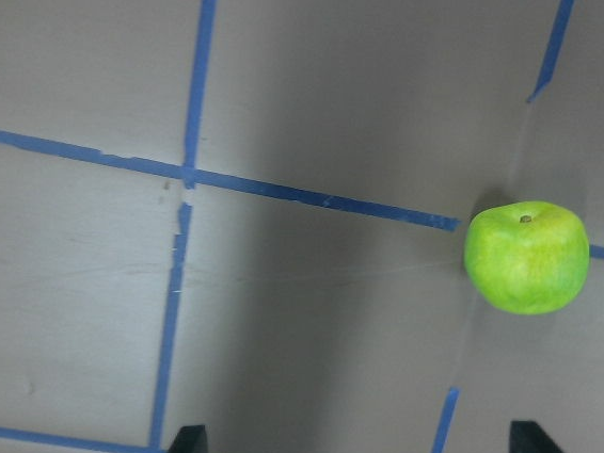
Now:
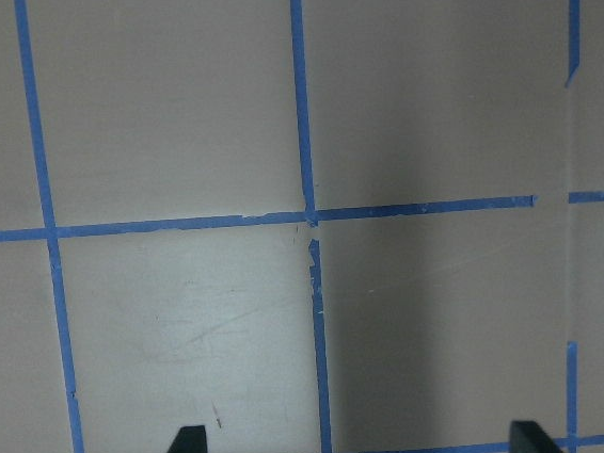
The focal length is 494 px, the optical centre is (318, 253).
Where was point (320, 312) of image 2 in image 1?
[176, 291]
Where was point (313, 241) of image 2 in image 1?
[184, 205]
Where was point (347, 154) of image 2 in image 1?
[249, 110]
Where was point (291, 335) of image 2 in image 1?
[136, 309]
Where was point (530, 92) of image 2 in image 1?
[486, 96]
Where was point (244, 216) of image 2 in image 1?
[104, 153]
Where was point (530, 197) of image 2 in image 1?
[452, 220]
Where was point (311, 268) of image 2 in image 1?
[175, 236]
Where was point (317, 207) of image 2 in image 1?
[198, 165]
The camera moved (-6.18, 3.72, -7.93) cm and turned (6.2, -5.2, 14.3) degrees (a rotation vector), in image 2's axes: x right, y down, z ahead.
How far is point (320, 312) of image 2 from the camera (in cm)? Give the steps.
In image 1: (176, 291)
Lens distortion: small
Without the rotation = (176, 291) rotated by (-6.2, 5.2, -14.3) degrees = (241, 372)
Parallax in x = 241 − 320 = -79 px
Pixels from centre = 241 − 318 = -77 px
Depth = (focal length × move right − pixels from centre × move ahead) ÷ parallax = (494 × (-6.18) − (-77) × (-7.93)) ÷ (-79) = (-3052.92 − 610.61) ÷ (-79) = -3663.53 ÷ (-79) = 46.4 cm
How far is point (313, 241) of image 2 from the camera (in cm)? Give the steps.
In image 1: (184, 205)
Lens distortion: small
Without the rotation = (184, 205) rotated by (-6.2, 5.2, -14.3) degrees = (230, 287)
Parallax in x = 230 − 313 = -83 px
Pixels from centre = 230 − 318 = -88 px
Depth = (focal length × move right − pixels from centre × move ahead) ÷ parallax = (494 × (-6.18) − (-88) × (-7.93)) ÷ (-83) = (-3052.92 − 697.84) ÷ (-83) = -3750.76 ÷ (-83) = 45.2 cm
